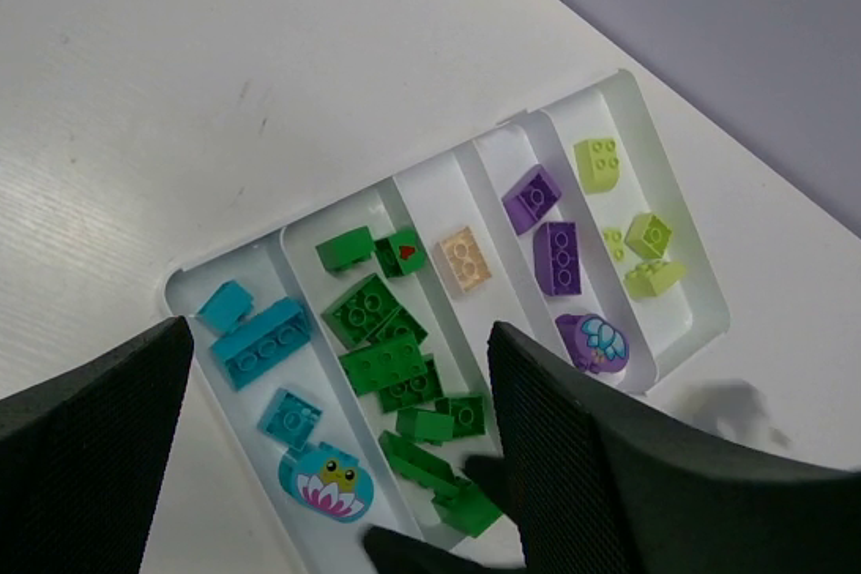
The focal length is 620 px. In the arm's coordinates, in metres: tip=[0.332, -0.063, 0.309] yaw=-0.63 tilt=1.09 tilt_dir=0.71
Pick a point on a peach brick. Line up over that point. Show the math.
Peach brick: pixel (462, 257)
Spot straight below the gripper: (178, 343)
Gap right in the image ≈ 0.209 m
Gap up in the image ≈ 0.070 m
Image right, in the arm's axes = (cos(yaw), sin(yaw)) = (cos(-0.63), sin(-0.63)) = (0.808, -0.589)
Image up, in the arm's axes = (-sin(yaw), cos(yaw)) = (0.589, 0.808)
Move = gap right · image right + gap up · image up = 0.209 · (0.808, -0.589) + 0.070 · (0.589, 0.808) = (0.210, -0.067) m
New position = tip + move = (0.332, -0.063) + (0.210, -0.067) = (0.542, -0.130) m
Length of the move = √(0.210² + (-0.067)²) = 0.220 m
Already lined up (within 0.02 m)? 0.220 ≥ 0.02, so no
